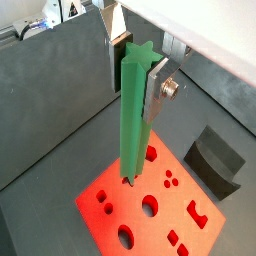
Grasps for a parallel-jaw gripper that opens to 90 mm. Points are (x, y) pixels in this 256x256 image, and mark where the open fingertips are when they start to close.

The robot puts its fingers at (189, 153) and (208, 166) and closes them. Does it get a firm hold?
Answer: No

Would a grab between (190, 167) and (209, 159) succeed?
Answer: Yes

